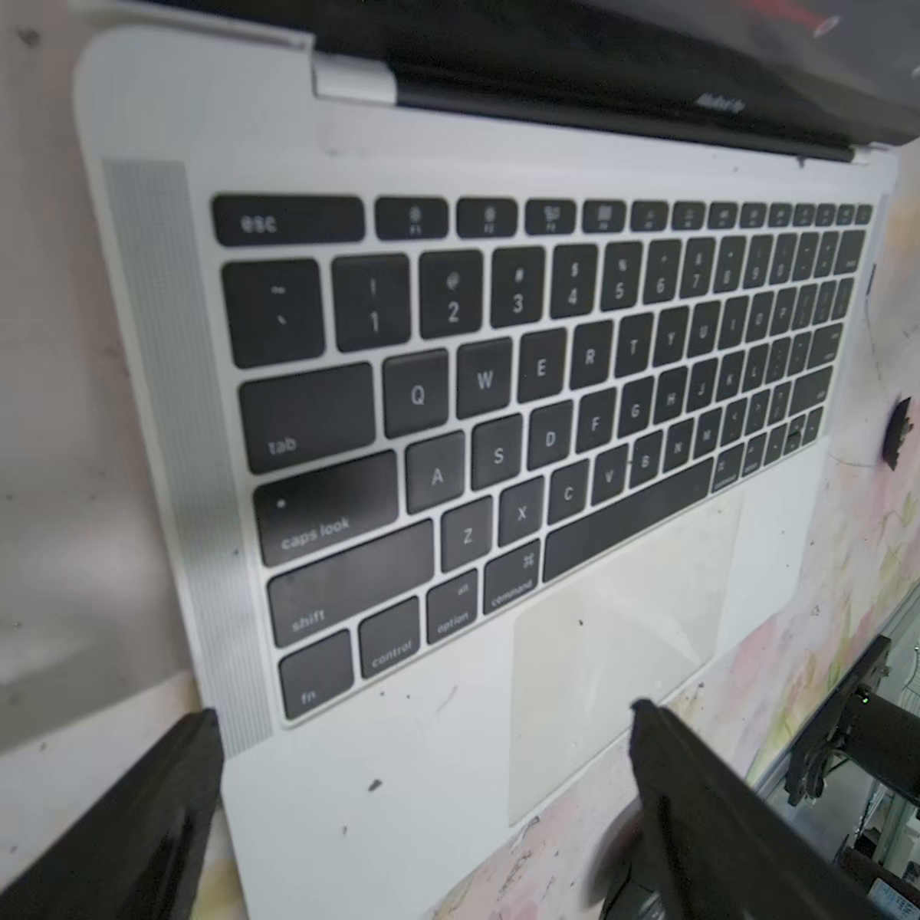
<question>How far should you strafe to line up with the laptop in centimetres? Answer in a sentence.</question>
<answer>I'd say 1.4 centimetres right.</answer>
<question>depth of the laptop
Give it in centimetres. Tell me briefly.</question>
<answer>Estimated at 10.6 centimetres.</answer>
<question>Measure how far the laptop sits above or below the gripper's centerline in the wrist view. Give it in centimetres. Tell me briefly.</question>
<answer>Estimate: 7.5 centimetres up.</answer>
